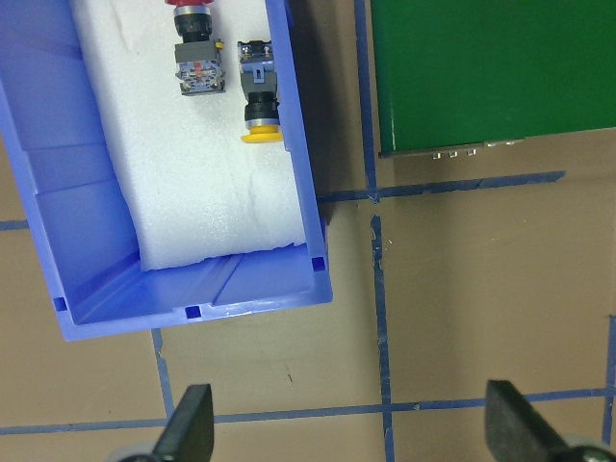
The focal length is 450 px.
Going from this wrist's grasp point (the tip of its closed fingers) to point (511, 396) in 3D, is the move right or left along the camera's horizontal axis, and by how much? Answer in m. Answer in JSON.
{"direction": "right", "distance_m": 0.046}

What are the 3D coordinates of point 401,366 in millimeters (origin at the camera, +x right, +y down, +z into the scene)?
(96, 141, 472)

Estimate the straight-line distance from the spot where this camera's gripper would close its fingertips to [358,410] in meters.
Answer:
0.35

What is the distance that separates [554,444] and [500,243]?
355mm

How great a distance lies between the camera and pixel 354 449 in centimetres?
49.6

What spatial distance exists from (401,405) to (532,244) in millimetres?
216

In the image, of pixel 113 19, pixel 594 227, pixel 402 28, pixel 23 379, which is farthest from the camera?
pixel 23 379

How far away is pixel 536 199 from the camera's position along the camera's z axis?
42.8 cm

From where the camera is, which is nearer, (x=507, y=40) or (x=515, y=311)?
(x=507, y=40)

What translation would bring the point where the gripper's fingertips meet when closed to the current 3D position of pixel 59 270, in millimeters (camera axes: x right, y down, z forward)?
(-190, -30, 154)

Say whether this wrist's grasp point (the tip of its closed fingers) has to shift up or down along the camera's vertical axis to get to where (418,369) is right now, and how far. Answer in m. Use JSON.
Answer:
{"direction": "down", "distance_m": 0.087}

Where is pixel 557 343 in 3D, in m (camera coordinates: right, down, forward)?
(0.256, 0.115, 0.462)

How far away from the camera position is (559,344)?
462 mm

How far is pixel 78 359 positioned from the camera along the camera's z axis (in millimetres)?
480

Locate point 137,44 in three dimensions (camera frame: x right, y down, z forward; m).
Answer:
(-0.147, -0.159, 0.378)

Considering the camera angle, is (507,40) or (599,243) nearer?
(507,40)

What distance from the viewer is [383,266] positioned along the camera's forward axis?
44.7 centimetres

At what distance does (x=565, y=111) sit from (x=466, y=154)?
0.09m

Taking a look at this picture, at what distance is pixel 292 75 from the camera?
0.28 meters

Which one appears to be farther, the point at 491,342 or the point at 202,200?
the point at 491,342

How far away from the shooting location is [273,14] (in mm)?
274

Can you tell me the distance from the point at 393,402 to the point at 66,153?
1.294ft

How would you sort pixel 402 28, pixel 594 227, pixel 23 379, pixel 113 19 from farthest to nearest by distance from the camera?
pixel 23 379 > pixel 594 227 > pixel 113 19 > pixel 402 28

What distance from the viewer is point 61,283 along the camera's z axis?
12.40 inches

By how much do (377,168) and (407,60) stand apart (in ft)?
0.36

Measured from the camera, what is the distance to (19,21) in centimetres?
31.1

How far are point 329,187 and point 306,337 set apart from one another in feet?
0.52
